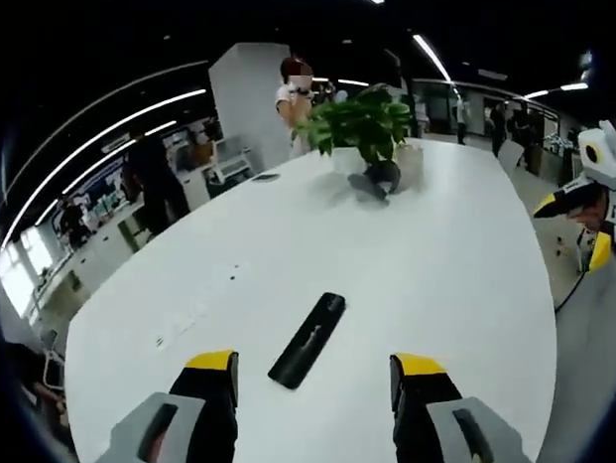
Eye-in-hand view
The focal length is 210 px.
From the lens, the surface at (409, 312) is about ten inches away.
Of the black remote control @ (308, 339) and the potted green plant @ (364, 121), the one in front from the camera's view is the black remote control.
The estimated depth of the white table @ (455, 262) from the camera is twelve inches.
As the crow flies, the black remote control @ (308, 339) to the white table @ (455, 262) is eleven inches.
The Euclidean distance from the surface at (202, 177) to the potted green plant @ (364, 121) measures eighty-six inches.
